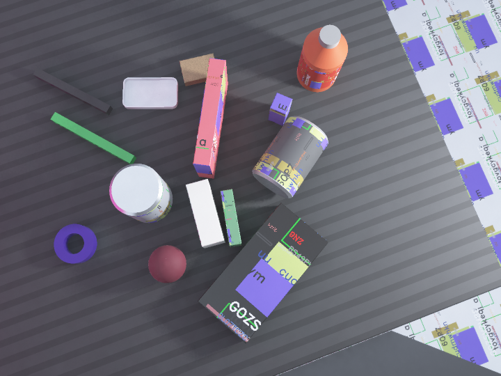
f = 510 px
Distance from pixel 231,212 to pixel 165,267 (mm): 125 mm
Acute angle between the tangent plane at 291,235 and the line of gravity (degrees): 90°
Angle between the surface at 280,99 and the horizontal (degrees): 0°
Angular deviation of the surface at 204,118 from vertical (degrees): 90°
